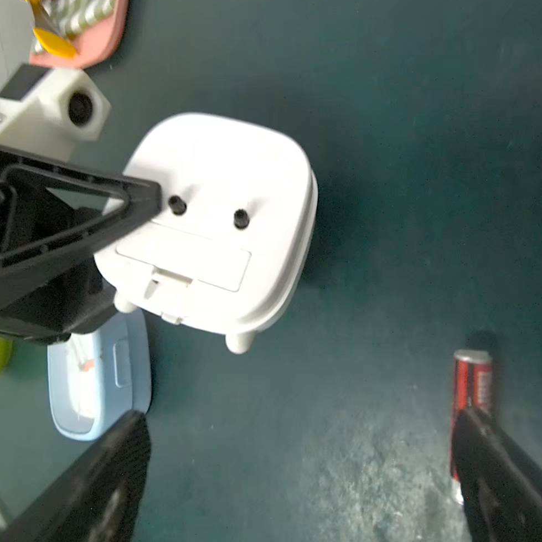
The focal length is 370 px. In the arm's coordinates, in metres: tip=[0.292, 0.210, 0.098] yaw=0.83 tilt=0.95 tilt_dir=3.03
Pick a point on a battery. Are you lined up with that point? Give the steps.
Battery: pixel (473, 364)
Where the gripper would land if lowered vertically: (419, 392)
Offset right in the picture ≈ 0.024 m
Offset up in the picture ≈ 0.012 m
Picture right, in the arm's axes = (cos(yaw), sin(yaw)) = (cos(0.83), sin(0.83)) = (0.675, 0.738)
Picture up, in the arm's axes = (-sin(yaw), cos(yaw)) = (-0.738, 0.675)
Move = offset right × picture right + offset up × picture up = 0.024 × (0.675, 0.738) + 0.012 × (-0.738, 0.675) = (0.007, 0.026) m
New position = tip + move = (0.292, 0.210) + (0.007, 0.026) = (0.299, 0.236) m
Length of the move = √(0.007² + 0.026²) = 0.027 m
Lined up (within 0.02 m)? 0.027 ≥ 0.02, so no
